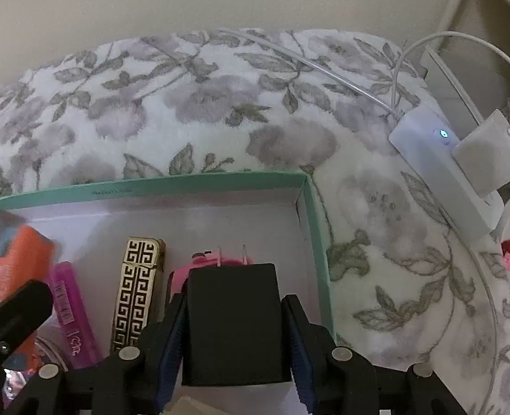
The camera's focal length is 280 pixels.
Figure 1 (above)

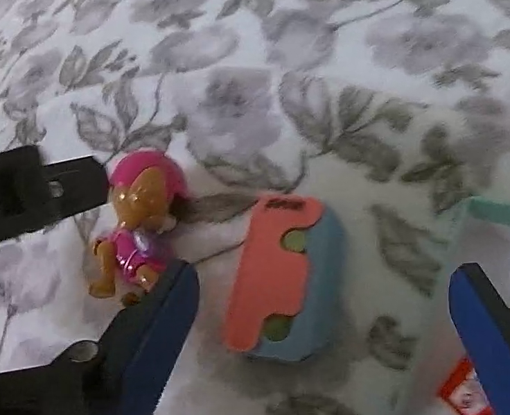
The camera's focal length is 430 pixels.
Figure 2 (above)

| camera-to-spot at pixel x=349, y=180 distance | 20cm |
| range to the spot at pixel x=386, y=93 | 21cm |
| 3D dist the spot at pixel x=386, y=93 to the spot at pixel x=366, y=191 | 6cm |
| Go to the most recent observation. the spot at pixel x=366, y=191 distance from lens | 20cm |
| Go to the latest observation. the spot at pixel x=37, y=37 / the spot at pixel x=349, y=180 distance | 34cm |
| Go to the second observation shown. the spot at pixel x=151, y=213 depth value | 19cm |
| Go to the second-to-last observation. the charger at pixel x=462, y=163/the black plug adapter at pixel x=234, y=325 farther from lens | the charger |
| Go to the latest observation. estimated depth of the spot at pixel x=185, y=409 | 17cm |
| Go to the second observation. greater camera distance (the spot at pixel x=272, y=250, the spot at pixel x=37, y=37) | the spot at pixel x=37, y=37 |
